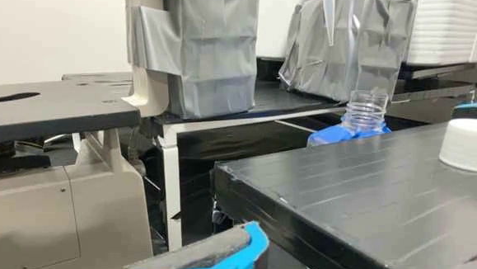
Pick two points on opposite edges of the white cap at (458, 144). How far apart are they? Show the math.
Actual span ≈ 3.1 cm
Opposite edges: (458, 119), (458, 167)
Span in the image = 167 - 119 = 48 px
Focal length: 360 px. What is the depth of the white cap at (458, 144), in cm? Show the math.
Depth = focal length · actual span / span in the image = 360 · 3.1 / 48 = 23.2 cm
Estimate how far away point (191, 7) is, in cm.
30.6
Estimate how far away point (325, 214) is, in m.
0.170
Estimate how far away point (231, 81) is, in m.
0.348
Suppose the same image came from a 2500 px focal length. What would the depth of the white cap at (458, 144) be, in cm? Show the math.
Depth = focal length · actual span / span in the image = 2500 · 3.1 / 48 = 161.5 cm
